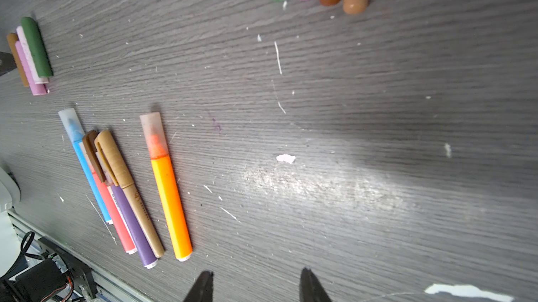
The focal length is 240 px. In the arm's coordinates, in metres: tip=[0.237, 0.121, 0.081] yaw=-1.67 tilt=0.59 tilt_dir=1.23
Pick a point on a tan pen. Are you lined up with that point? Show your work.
Tan pen: at (105, 144)
Where the gripper would land: (317, 199)
Gap right in the image ~ -0.210 m
Gap up in the image ~ 0.001 m
Image right, in the arm's axes = (cos(yaw), sin(yaw)) = (cos(-1.67), sin(-1.67)) = (-0.099, -0.995)
Image up, in the arm's axes = (-sin(yaw), cos(yaw)) = (0.995, -0.099)
Move = gap right * image right + gap up * image up = -0.210 * (-0.099, -0.995) + 0.001 * (0.995, -0.099) = (0.022, 0.209) m
New position = tip + move = (0.237, 0.121) + (0.022, 0.209) = (0.259, 0.330) m
Distance to move = sqrt(0.022**2 + 0.209**2) = 0.210 m
Lined up (within 0.02 m)? 0.210 >= 0.02, so no
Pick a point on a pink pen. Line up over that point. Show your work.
Pink pen: at (39, 89)
Where the gripper would land: (317, 199)
Gap right in the image ~ -0.341 m
Gap up in the image ~ 0.044 m
Image right, in the arm's axes = (cos(yaw), sin(yaw)) = (cos(-1.67), sin(-1.67)) = (-0.099, -0.995)
Image up, in the arm's axes = (-sin(yaw), cos(yaw)) = (0.995, -0.099)
Move = gap right * image right + gap up * image up = -0.341 * (-0.099, -0.995) + 0.044 * (0.995, -0.099) = (0.078, 0.335) m
New position = tip + move = (0.237, 0.121) + (0.078, 0.335) = (0.315, 0.456) m
Distance to move = sqrt(0.078**2 + 0.335**2) = 0.344 m
Already lined up (within 0.02 m)? 0.344 >= 0.02, so no
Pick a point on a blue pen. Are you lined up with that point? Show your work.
Blue pen: at (67, 114)
Where the gripper would land: (317, 199)
Gap right in the image ~ -0.281 m
Gap up in the image ~ 0.021 m
Image right, in the arm's axes = (cos(yaw), sin(yaw)) = (cos(-1.67), sin(-1.67)) = (-0.099, -0.995)
Image up, in the arm's axes = (-sin(yaw), cos(yaw)) = (0.995, -0.099)
Move = gap right * image right + gap up * image up = -0.281 * (-0.099, -0.995) + 0.021 * (0.995, -0.099) = (0.049, 0.278) m
New position = tip + move = (0.237, 0.121) + (0.049, 0.278) = (0.286, 0.399) m
Distance to move = sqrt(0.049**2 + 0.278**2) = 0.282 m
Lined up (within 0.02 m)? 0.282 >= 0.02, so no
